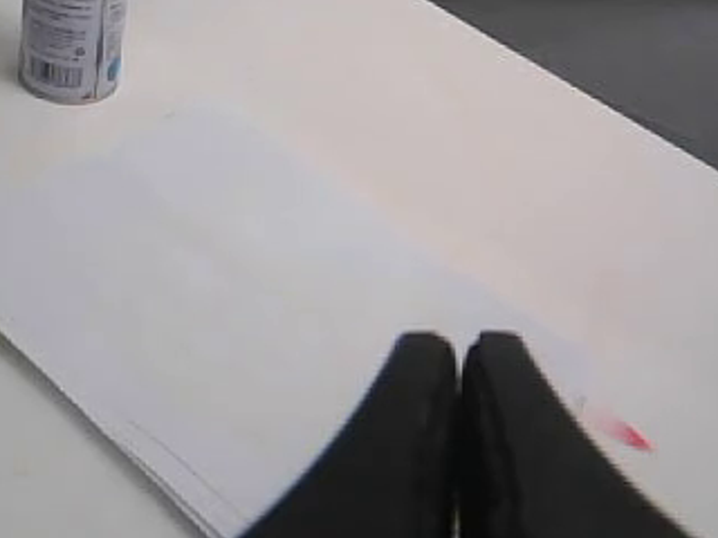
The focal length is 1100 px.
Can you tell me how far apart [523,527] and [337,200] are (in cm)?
61.5

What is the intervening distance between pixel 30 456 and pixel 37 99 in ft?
0.899

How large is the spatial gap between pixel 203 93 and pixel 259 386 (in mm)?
261

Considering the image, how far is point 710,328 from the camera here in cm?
67.4

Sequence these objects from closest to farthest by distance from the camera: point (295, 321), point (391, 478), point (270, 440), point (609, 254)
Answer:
point (391, 478) → point (270, 440) → point (295, 321) → point (609, 254)

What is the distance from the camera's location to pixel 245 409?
55.3cm

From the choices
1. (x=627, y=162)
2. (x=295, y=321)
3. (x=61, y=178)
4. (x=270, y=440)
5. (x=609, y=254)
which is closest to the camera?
(x=270, y=440)

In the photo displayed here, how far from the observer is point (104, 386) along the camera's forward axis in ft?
1.793

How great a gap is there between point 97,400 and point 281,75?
0.323 m

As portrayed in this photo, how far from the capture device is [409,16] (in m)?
0.892

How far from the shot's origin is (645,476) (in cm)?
57.7

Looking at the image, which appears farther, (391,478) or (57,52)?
(57,52)

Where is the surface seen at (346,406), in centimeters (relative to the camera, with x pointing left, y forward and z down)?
(0.6, 56.7, 6.9)

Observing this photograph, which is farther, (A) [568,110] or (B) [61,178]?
(A) [568,110]

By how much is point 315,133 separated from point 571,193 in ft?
0.591

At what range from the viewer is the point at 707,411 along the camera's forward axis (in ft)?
2.037

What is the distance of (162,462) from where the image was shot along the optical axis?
521mm

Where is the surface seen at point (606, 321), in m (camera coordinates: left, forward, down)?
(-0.149, 0.660, 0.032)

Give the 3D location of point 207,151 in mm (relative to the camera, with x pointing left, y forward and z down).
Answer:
(95, 699, -74)

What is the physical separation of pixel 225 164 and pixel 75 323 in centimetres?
16.3

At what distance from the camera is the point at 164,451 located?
52.5 cm

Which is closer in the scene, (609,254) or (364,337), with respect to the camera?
(364,337)

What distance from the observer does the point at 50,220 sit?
0.624 meters
